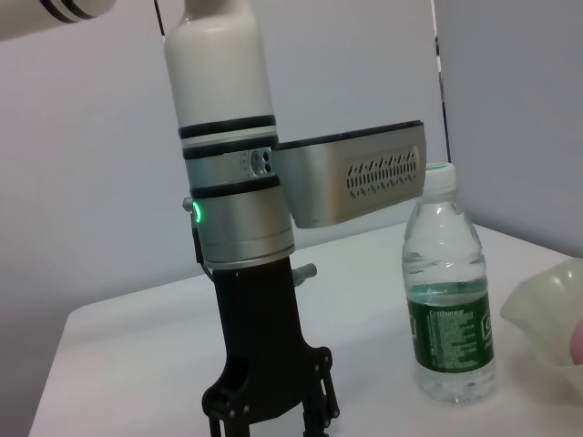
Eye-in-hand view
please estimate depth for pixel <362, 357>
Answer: 506 millimeters, roughly.
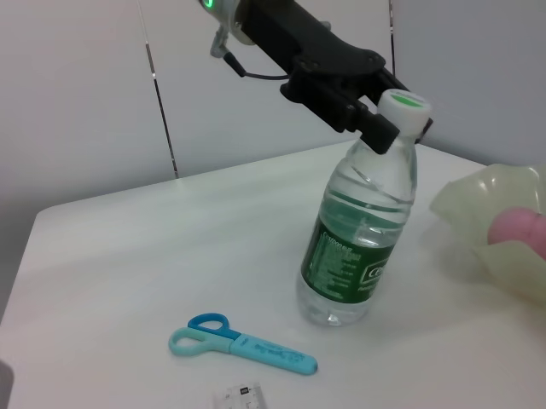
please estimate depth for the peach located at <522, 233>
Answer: 409 millimeters, roughly.
